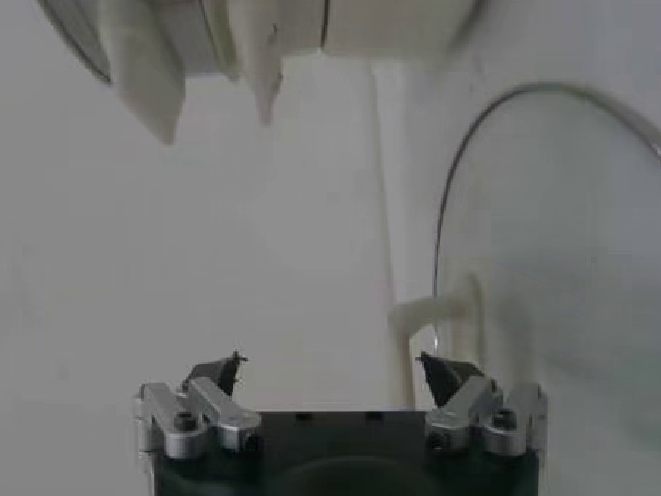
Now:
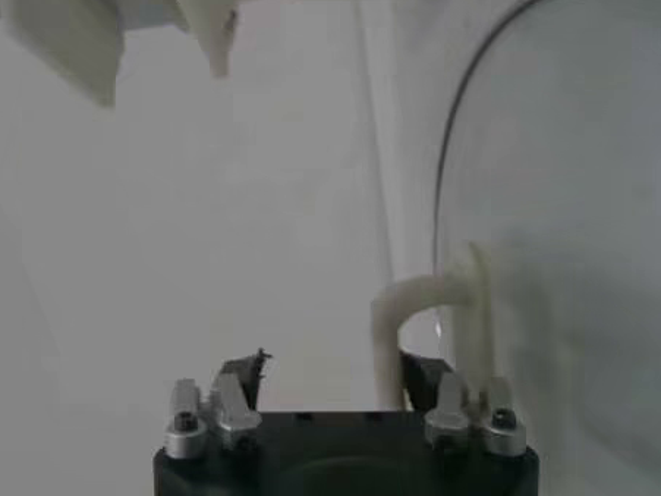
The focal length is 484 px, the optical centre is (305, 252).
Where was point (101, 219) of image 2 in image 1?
[129, 231]
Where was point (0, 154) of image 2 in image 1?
[40, 169]
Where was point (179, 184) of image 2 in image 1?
[202, 203]
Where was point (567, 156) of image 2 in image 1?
[541, 214]
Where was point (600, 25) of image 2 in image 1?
[565, 124]
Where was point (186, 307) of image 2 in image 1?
[203, 315]
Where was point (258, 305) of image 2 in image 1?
[269, 317]
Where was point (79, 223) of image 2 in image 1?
[109, 235]
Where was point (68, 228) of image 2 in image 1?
[98, 238]
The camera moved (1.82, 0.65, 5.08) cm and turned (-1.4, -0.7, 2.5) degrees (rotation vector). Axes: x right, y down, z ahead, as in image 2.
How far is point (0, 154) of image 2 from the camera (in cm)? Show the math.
Match in image 1: (40, 169)
Lens distortion: small
With the camera's turn undone = (40, 169) rotated by (1.4, 0.7, -2.5) degrees = (43, 169)
Disparity in x = 43 - 0 = 43 px
Pixels from centre = 43 - 305 = -262 px
Depth = (focal length * move right - pixels from centre * move ahead) / disparity = (484 * 1.82 - (-262) * 5.08) / 43 = (880.88 - (-1330.96)) / 43 = 2211.84 / 43 = 51.4 cm
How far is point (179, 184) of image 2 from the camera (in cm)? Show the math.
Match in image 1: (202, 203)
Lens distortion: small
With the camera's turn undone = (202, 203) rotated by (1.4, 0.7, -2.5) degrees = (206, 196)
Disparity in x = 206 - 179 = 27 px
Pixels from centre = 206 - 305 = -99 px
Depth = (focal length * move right - pixels from centre * move ahead) / disparity = (484 * 1.82 - (-99) * 5.08) / 27 = (880.88 - (-502.92)) / 27 = 1383.8 / 27 = 51.3 cm
